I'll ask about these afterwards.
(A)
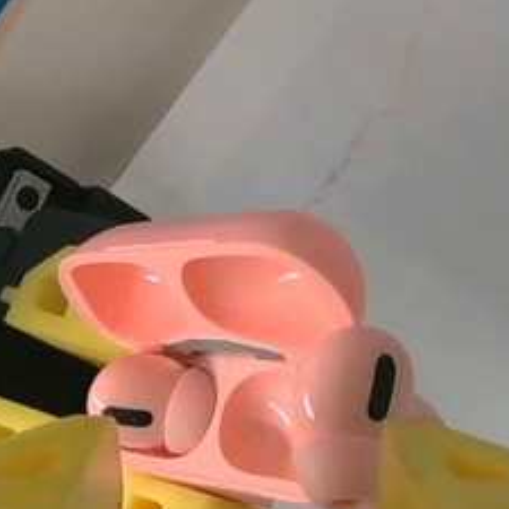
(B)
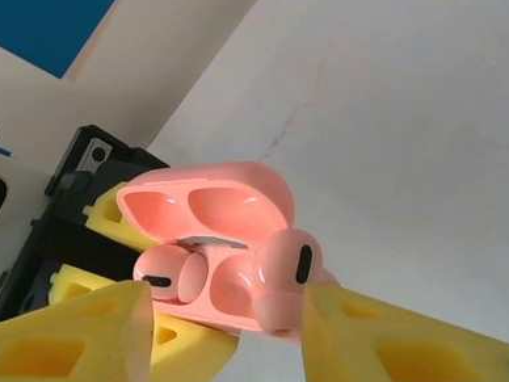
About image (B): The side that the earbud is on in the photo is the left.
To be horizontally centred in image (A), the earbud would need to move right.
